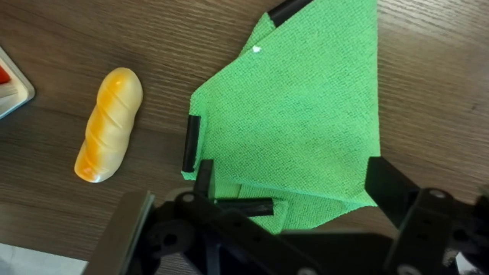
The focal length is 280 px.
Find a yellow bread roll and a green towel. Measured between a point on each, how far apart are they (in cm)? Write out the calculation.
Yellow bread roll: pixel (109, 126), depth ≈ 21.7 cm
Green towel: pixel (297, 107), depth ≈ 22.3 cm
Offset in the image plane ≈ 14.7 cm
Depth offset = 22.3 − 21.7 = 0.6 cm
Straight-line distance = √(offset in the image plane² + depth offset²) = √(14.7² + 0.6²) = 14.7 cm
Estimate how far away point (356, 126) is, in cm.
22.6
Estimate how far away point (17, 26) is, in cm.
22.0
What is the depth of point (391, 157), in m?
0.242
